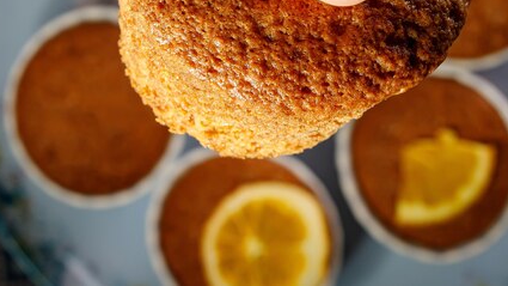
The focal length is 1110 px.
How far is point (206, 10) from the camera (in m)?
0.22
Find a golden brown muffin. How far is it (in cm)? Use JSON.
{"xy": [263, 20], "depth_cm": 22.3}
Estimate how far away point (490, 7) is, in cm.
37.2
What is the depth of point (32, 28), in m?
0.38
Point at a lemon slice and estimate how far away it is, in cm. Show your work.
Pixel: (441, 177)
Edges: (395, 215), (485, 144)
Size in pixels = √((485 - 395)² + (215 - 144)²) = 115 px
Real size ≈ 3.8 cm
Depth = focal length × real size / size in pixels = 1110 × 3.8 / 115 = 36.7 cm
